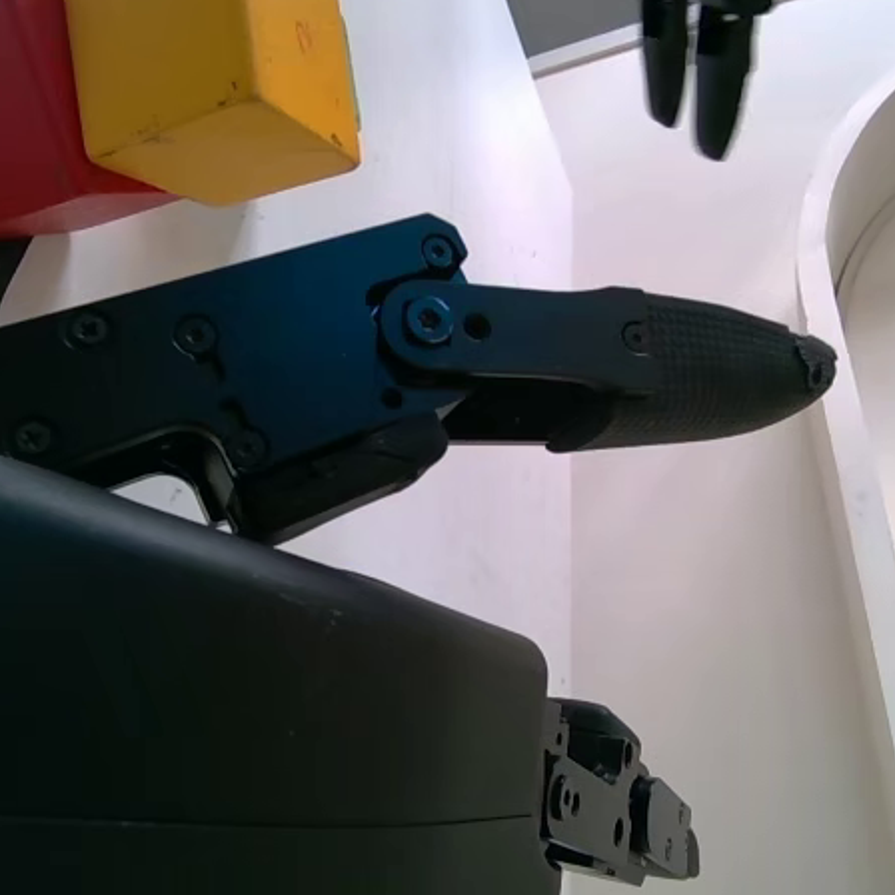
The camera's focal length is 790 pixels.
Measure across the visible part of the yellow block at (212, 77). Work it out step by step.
True span ≈ 5.4 cm
Endpoints: (78, 96), (347, 60)
Span in the image = √((347 - 78)² + (96 - 60)²) = 271 px
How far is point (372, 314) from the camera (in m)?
0.087
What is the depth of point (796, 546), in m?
0.485
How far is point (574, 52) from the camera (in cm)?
88.3
